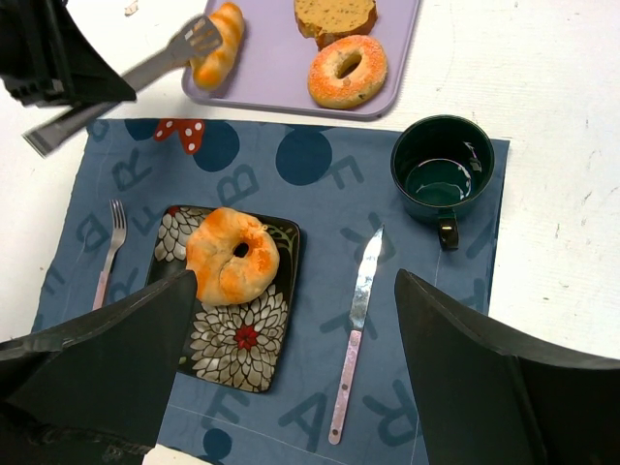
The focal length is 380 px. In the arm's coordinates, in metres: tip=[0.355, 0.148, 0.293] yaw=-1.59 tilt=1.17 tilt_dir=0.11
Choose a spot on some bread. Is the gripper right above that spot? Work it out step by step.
Bread: pixel (324, 19)
Spot straight below the gripper: (380, 317)
Error right in the image ≈ -0.050 m
Error up in the image ≈ 0.363 m
Image right, in the arm's axes = (cos(yaw), sin(yaw)) = (cos(-1.59), sin(-1.59)) = (-0.019, -1.000)
Image up, in the arm's axes = (-sin(yaw), cos(yaw)) = (1.000, -0.019)
Move = error right · image right + error up · image up = -0.050 · (-0.019, -1.000) + 0.363 · (1.000, -0.019) = (0.364, 0.043) m
Target = tip + move = (0.355, 0.148) + (0.364, 0.043) = (0.719, 0.191) m
Length of the move = √(0.364² + 0.043²) = 0.367 m
Lined up (within 0.02 m)? 0.367 ≥ 0.02, so no
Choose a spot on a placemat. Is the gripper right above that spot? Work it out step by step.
Placemat: pixel (317, 176)
Spot straight below the gripper: (380, 317)
Error right in the image ≈ -0.068 m
Error up in the image ≈ 0.165 m
Image right, in the arm's axes = (cos(yaw), sin(yaw)) = (cos(-1.59), sin(-1.59)) = (-0.019, -1.000)
Image up, in the arm's axes = (-sin(yaw), cos(yaw)) = (1.000, -0.019)
Move = error right · image right + error up · image up = -0.068 · (-0.019, -1.000) + 0.165 · (1.000, -0.019) = (0.166, 0.065) m
Target = tip + move = (0.355, 0.148) + (0.166, 0.065) = (0.521, 0.213) m
Length of the move = √(0.166² + 0.065²) = 0.178 m
Lined up (within 0.02 m)? 0.178 ≥ 0.02, so no
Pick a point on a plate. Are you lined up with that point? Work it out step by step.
Plate: pixel (233, 344)
Spot straight below the gripper: (380, 317)
Error right in the image ≈ -0.167 m
Error up in the image ≈ -0.030 m
Image right, in the arm's axes = (cos(yaw), sin(yaw)) = (cos(-1.59), sin(-1.59)) = (-0.019, -1.000)
Image up, in the arm's axes = (-sin(yaw), cos(yaw)) = (1.000, -0.019)
Move = error right · image right + error up · image up = -0.167 · (-0.019, -1.000) + (-0.030) · (1.000, -0.019) = (-0.027, 0.168) m
Target = tip + move = (0.355, 0.148) + (-0.027, 0.168) = (0.328, 0.316) m
Length of the move = √((-0.027)² + 0.168²) = 0.170 m
Lined up (within 0.02 m)? 0.170 ≥ 0.02, so no
